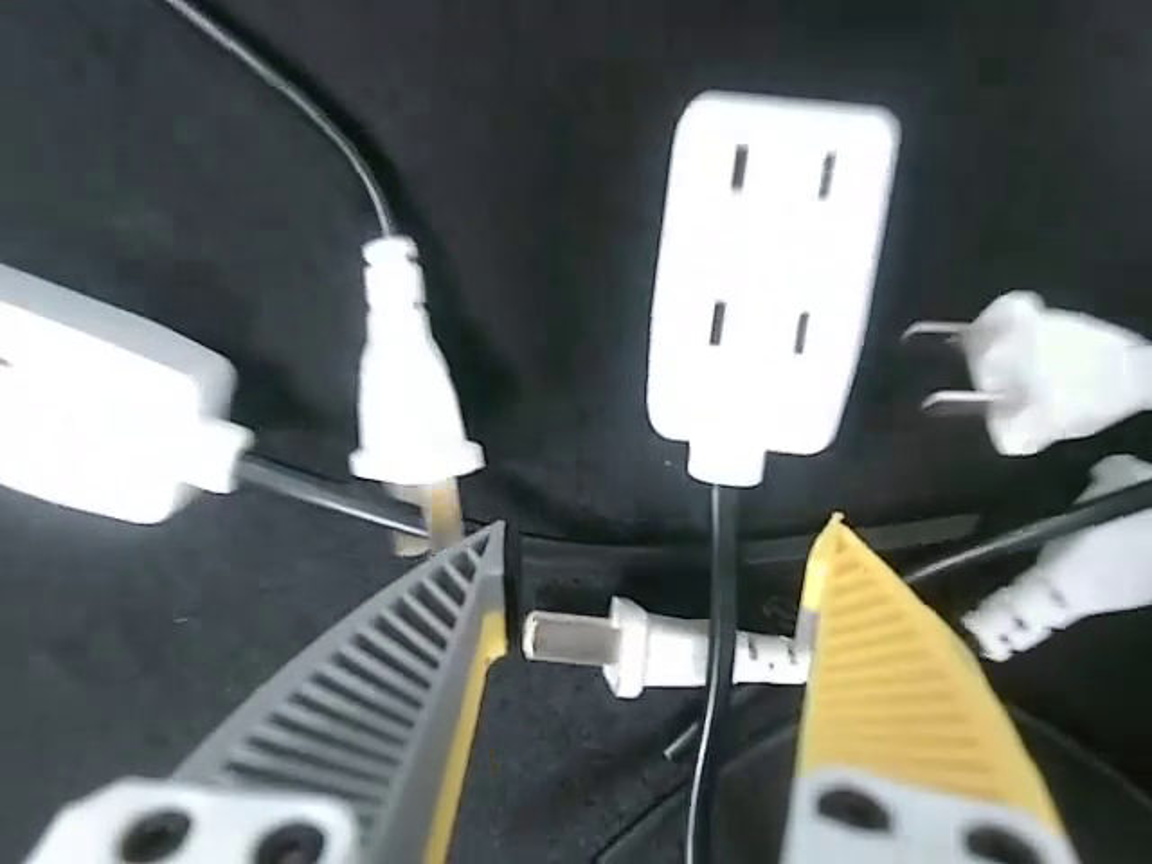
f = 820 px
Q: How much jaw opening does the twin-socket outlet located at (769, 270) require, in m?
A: 0.030 m
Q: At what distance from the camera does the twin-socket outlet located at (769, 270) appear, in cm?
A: 11.7 cm
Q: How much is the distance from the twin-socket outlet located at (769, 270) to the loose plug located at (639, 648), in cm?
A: 6.8 cm
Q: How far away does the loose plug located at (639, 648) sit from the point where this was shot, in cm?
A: 14.2 cm
